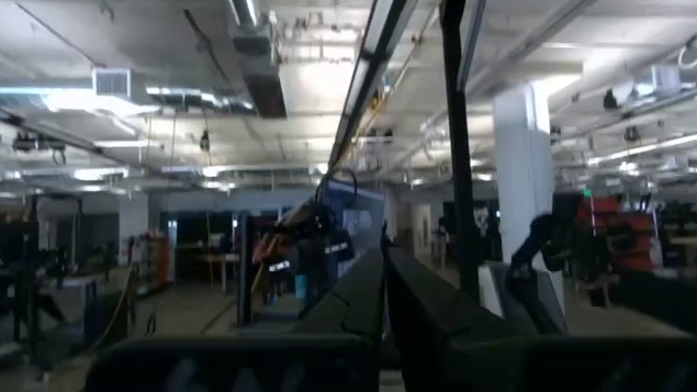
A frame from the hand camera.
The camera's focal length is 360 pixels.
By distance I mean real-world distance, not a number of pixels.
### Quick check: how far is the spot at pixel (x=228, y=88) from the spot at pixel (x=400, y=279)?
4.11 m

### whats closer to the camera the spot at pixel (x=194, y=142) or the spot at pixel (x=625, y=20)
the spot at pixel (x=625, y=20)

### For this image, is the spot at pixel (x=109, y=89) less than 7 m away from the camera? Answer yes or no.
yes

